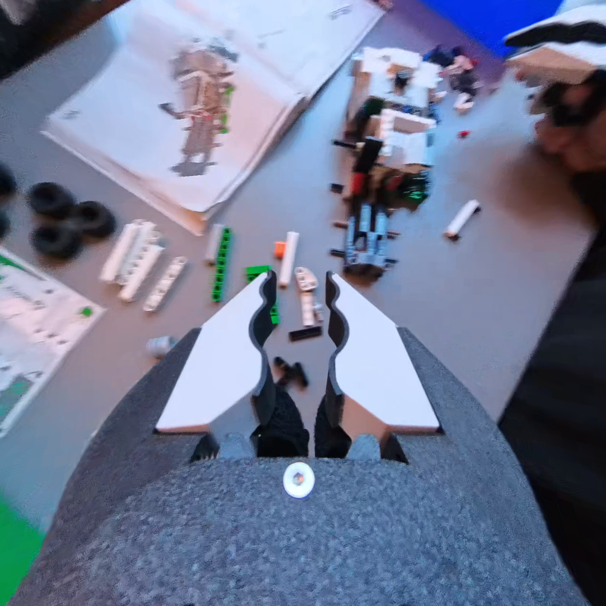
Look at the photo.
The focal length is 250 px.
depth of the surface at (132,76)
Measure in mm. Around 256 mm
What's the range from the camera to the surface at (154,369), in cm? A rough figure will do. Around 8 cm
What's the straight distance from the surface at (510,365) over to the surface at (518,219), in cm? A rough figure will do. Around 17 cm
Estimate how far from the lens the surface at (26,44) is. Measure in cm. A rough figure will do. Around 24 cm
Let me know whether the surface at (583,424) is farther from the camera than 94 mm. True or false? True
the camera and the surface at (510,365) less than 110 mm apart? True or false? False
